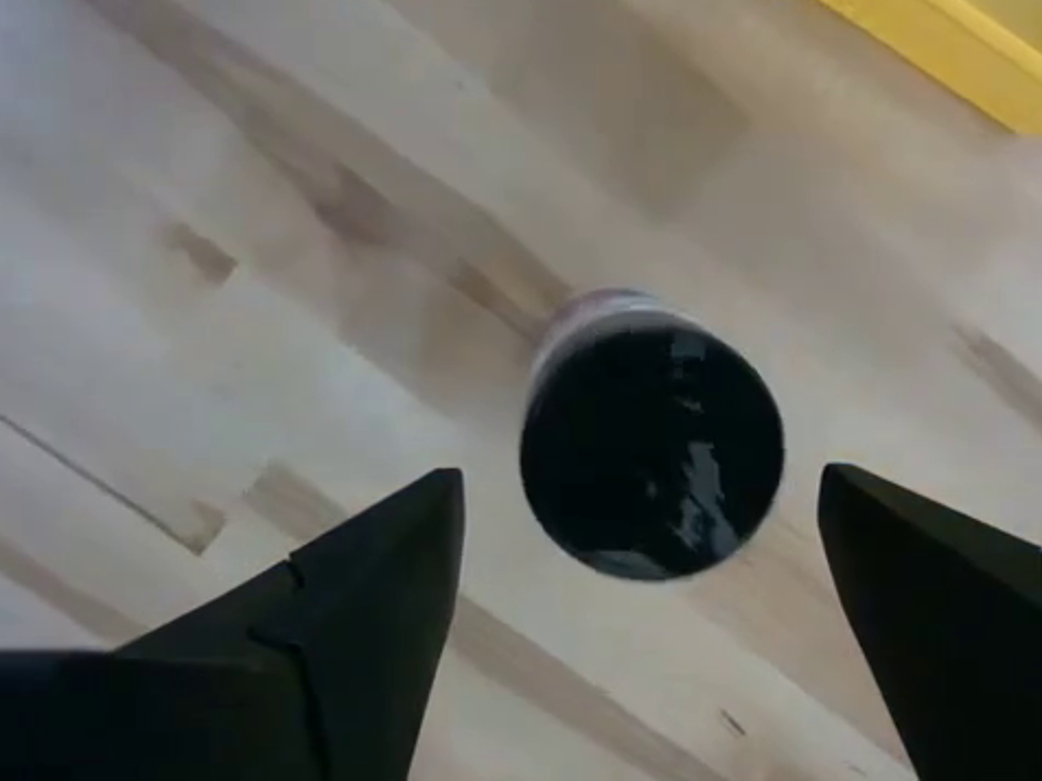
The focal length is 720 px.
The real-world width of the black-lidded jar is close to 4.5 cm.
